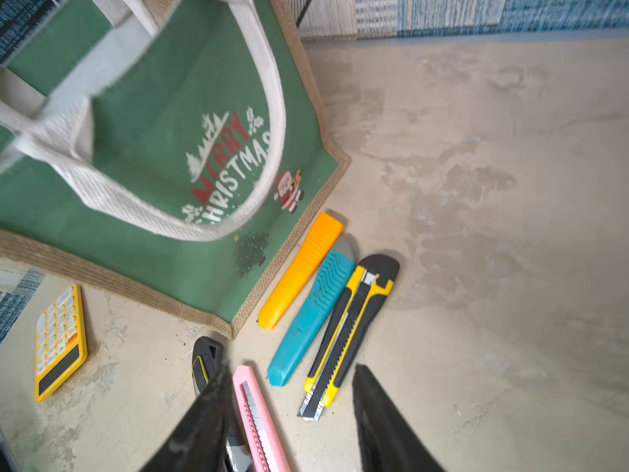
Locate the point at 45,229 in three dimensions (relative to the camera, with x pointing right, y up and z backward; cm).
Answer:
(-15.1, 0.4, -13.6)

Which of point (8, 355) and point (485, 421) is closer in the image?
point (485, 421)

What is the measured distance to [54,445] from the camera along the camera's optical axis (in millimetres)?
316

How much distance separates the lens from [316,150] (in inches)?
12.71

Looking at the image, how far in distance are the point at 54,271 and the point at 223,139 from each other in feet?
0.470

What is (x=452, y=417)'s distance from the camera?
0.748 feet

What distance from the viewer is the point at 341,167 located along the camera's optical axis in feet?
1.138

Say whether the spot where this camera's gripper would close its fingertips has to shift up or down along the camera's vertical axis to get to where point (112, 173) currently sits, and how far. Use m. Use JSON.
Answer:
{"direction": "up", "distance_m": 0.083}

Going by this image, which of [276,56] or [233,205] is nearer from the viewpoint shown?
[276,56]

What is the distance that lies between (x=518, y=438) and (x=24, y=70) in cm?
48.4

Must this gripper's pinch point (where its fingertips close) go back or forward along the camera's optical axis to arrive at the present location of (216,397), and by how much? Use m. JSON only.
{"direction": "back", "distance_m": 0.019}

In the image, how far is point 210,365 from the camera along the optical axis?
0.281 m

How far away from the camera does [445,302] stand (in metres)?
0.259

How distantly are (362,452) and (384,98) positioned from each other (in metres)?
0.381

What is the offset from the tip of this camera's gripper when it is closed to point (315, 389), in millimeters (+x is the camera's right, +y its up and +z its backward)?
(8, -83, -154)

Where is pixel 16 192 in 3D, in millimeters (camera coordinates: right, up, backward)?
(-147, 20, -118)

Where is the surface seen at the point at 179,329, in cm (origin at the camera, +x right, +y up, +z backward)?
(-17.5, -11.2, -32.8)

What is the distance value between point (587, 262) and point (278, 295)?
277 mm

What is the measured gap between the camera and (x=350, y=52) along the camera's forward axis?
428 millimetres

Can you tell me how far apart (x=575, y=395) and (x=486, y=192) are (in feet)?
0.553

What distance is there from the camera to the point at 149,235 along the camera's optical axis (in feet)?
0.623

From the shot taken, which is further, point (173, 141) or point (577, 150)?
point (577, 150)

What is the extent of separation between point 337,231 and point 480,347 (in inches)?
6.32

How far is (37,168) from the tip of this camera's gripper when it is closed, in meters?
0.155

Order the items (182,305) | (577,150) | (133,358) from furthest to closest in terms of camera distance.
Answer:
(133,358)
(577,150)
(182,305)

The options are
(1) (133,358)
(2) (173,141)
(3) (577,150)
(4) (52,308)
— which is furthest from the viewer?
(4) (52,308)

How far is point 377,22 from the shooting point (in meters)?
0.429
